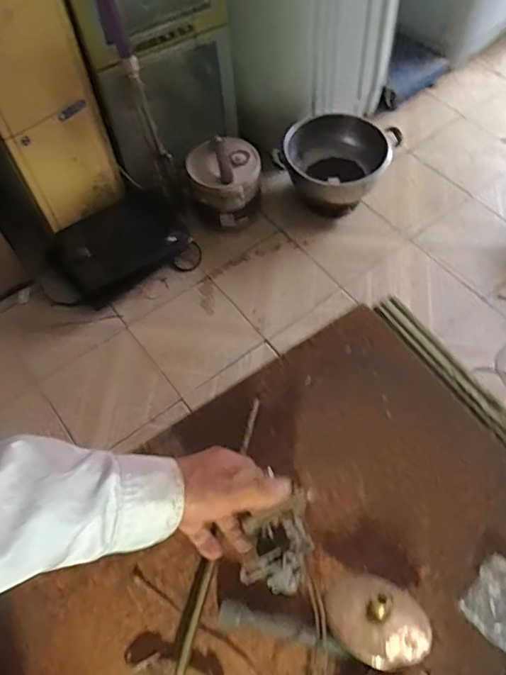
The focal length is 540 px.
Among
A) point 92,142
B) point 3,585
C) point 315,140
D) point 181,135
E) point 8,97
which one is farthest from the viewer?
point 181,135

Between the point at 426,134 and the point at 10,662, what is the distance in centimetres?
192.0

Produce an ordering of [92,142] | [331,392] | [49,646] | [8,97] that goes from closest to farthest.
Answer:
1. [49,646]
2. [331,392]
3. [8,97]
4. [92,142]

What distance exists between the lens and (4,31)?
3.609 feet

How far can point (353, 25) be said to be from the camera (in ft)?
5.15

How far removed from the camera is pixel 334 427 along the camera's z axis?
608mm

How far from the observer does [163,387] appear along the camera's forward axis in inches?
61.37

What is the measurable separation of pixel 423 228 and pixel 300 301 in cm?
48.5

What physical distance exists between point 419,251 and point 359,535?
1.33 m

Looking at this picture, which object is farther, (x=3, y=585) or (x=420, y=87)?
(x=420, y=87)

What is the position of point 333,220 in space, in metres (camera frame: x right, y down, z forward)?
(0.258, -0.374, 1.732)

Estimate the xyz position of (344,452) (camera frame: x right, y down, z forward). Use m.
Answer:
(0.101, 0.126, 0.596)

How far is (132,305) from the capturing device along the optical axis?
1.62 metres

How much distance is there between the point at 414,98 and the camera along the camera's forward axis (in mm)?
1963

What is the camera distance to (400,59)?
1.84 m

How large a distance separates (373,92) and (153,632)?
5.877 feet

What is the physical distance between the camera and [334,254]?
1.71 m

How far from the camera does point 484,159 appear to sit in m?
1.81

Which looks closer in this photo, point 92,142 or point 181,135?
point 92,142

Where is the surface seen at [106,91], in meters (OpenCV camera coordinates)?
(-0.384, -0.646, 1.416)

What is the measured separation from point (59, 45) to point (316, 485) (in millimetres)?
1134

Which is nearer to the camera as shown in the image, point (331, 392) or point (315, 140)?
point (331, 392)

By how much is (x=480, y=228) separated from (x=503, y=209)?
0.10 meters
